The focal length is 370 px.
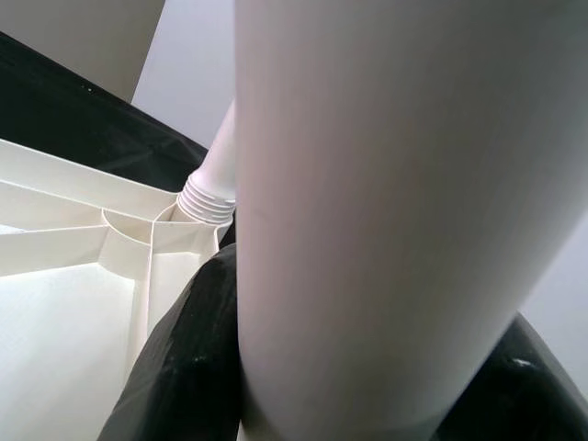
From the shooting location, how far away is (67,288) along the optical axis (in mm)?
211

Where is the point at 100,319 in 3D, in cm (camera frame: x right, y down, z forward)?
(-10.7, 6.1, 20.5)

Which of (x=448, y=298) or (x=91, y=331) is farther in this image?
(x=91, y=331)

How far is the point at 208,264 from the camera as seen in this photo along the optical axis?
0.073m

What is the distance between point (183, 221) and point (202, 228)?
2.2 cm

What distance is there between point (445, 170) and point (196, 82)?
1.688 feet

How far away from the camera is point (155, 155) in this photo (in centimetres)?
41.7

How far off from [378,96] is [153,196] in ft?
0.947

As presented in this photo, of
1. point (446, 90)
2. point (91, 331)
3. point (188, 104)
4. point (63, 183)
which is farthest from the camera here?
point (188, 104)

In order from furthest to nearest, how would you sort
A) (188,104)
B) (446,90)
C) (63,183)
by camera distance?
(188,104) > (63,183) > (446,90)

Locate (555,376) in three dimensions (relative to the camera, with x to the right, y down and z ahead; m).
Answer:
(0.043, 0.027, 0.061)

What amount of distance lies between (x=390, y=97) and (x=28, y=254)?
23.5cm

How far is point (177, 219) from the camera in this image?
31.1 centimetres

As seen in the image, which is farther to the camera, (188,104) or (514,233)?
(188,104)

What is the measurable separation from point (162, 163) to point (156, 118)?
0.158m

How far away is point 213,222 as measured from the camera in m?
0.299

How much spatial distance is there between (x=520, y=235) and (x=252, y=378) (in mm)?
45

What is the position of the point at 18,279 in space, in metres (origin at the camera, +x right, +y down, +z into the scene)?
(-0.148, 0.038, 0.200)

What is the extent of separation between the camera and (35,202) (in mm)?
243

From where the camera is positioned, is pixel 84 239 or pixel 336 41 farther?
pixel 84 239

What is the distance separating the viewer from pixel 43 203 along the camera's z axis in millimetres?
246

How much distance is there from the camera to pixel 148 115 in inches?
20.06

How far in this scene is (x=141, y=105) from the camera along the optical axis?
53.7cm
